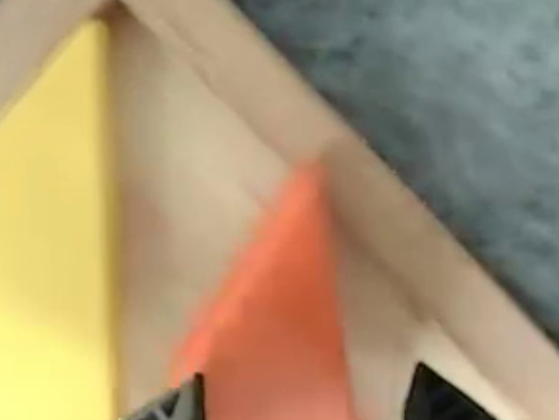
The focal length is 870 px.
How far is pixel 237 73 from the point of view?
0.357 ft

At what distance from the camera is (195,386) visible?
0.110 m

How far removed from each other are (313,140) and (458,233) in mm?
27

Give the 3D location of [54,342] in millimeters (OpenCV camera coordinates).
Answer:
(-31, 18, 118)

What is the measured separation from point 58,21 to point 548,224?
7.1cm

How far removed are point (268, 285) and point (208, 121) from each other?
0.077ft

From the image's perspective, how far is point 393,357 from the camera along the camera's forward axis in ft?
0.405

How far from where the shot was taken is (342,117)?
0.119 meters

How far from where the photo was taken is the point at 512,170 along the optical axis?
0.121m

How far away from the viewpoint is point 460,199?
0.122 meters

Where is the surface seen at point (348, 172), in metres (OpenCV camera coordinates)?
(0.009, -0.005, 0.110)

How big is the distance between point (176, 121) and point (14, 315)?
0.112 ft

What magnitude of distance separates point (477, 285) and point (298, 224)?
0.082 ft

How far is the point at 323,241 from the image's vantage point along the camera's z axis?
110mm

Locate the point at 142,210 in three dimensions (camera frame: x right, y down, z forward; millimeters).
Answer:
(-19, 0, 121)

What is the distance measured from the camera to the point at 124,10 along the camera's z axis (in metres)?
0.113

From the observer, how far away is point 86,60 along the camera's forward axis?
0.109m

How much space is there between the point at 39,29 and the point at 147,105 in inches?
0.66
